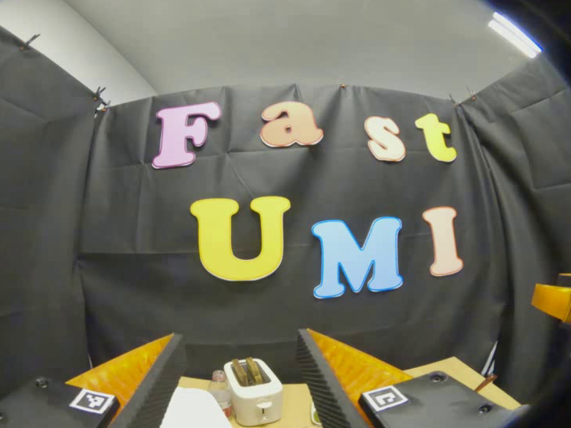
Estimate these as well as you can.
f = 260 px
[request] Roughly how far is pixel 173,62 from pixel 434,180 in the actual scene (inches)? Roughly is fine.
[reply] About 90 inches.
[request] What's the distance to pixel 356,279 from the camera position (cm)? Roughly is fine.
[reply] Maybe 61 centimeters.
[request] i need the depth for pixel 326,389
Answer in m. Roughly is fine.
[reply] 0.08 meters or so.
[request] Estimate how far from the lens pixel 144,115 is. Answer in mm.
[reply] I'd estimate 686 millimeters.
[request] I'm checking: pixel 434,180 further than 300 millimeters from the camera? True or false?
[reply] True
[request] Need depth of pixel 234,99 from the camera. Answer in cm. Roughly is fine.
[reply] Its depth is about 70 centimeters.
